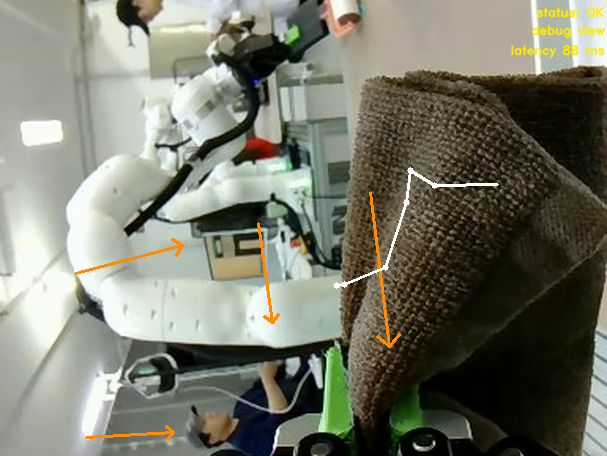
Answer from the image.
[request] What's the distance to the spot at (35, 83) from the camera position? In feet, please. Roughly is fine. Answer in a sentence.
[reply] In camera coordinates, the spot at (35, 83) has a depth of 14 feet.
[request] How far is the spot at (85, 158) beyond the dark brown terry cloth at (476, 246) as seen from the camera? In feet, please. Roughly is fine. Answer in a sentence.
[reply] Subtracting the depth of the dark brown terry cloth at (476, 246) from that of the spot at (85, 158) gives 19 feet.
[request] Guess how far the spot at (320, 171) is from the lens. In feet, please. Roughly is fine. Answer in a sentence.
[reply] From the viewpoint of this photo, the spot at (320, 171) is 8 feet away.
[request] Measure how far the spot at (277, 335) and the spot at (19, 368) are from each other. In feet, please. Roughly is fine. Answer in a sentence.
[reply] The real-world distance between the spot at (277, 335) and the spot at (19, 368) is approximately 10 feet.
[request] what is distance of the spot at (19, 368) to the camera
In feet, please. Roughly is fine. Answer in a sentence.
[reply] In camera coordinates, the spot at (19, 368) has a depth of 11 feet.
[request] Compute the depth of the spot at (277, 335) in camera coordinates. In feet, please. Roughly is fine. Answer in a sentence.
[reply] The distance between the lens and the spot at (277, 335) is 3 feet.
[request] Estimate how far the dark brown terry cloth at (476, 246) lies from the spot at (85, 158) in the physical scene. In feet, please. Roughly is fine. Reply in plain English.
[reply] Straight-line distance, the spot at (85, 158) to the dark brown terry cloth at (476, 246): 20 feet.
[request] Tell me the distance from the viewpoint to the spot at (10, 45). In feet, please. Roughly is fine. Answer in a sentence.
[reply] The camera sees the spot at (10, 45) at a depth of 12 feet.
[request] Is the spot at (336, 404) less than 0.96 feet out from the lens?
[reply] yes
